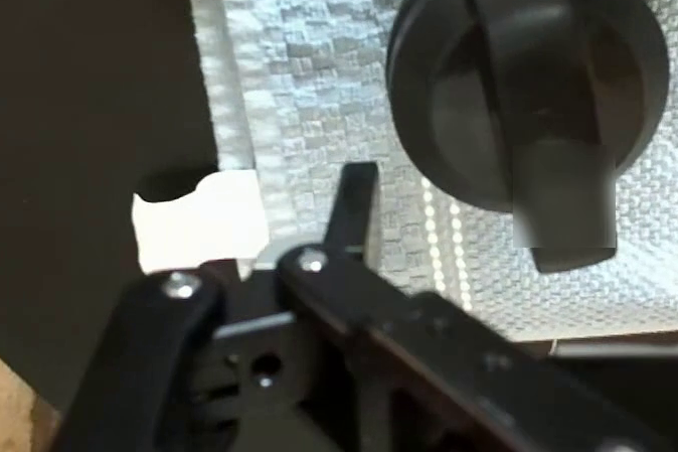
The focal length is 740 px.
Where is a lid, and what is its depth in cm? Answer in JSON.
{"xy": [528, 72], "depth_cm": 17.0}
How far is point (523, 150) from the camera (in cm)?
17.5
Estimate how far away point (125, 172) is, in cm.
24.3
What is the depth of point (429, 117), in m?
0.195
